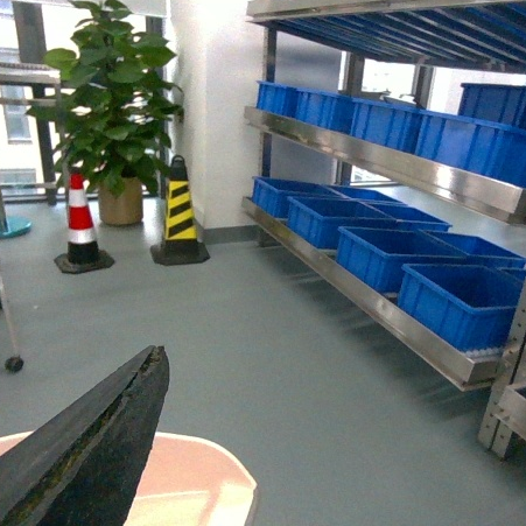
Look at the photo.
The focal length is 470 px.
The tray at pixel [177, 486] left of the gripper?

yes

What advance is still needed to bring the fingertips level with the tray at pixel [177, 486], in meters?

Along the gripper's pointing direction, the tray at pixel [177, 486] lies ahead of the fingertips by 0.082 meters.

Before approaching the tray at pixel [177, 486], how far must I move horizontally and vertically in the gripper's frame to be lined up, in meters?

In gripper coordinates, pointing the fingers straight at the tray at pixel [177, 486] calls for a shift of 0.082 meters to the left and 0.170 meters down.

